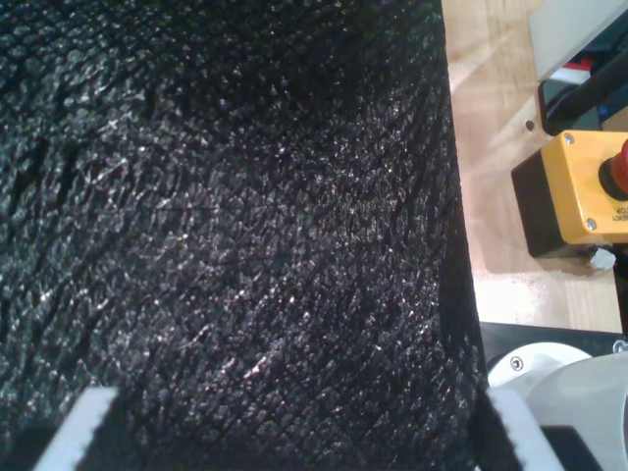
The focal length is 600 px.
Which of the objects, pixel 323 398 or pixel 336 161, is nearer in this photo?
pixel 323 398

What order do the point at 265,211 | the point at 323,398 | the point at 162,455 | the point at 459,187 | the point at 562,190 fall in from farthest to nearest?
1. the point at 562,190
2. the point at 459,187
3. the point at 265,211
4. the point at 323,398
5. the point at 162,455

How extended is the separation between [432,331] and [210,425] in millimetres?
109

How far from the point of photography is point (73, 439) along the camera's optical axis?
0.107 metres

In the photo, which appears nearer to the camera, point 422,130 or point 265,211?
point 265,211

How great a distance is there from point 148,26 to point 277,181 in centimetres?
10.3

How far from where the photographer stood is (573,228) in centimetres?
37.1

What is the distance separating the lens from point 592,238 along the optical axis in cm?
37.2

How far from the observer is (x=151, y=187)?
0.268 meters

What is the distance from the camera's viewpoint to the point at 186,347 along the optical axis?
0.810ft

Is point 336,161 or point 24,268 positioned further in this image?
point 336,161

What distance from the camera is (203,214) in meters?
0.269

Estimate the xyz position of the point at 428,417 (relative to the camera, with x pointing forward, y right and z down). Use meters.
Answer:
(0.265, 0.050, 0.078)

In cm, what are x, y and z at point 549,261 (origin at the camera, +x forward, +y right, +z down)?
(41.6, 16.2, 1.5)

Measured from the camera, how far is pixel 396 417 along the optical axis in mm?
262

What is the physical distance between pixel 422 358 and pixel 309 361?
54 millimetres

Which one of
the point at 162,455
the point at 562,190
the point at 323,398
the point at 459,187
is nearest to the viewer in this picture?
the point at 162,455

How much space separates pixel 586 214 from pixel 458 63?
15.5cm

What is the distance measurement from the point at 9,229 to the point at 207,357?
3.77 inches

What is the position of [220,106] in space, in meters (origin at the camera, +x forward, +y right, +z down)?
(0.295, -0.047, -0.066)

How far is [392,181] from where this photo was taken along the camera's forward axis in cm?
30.6

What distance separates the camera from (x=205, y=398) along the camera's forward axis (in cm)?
24.2
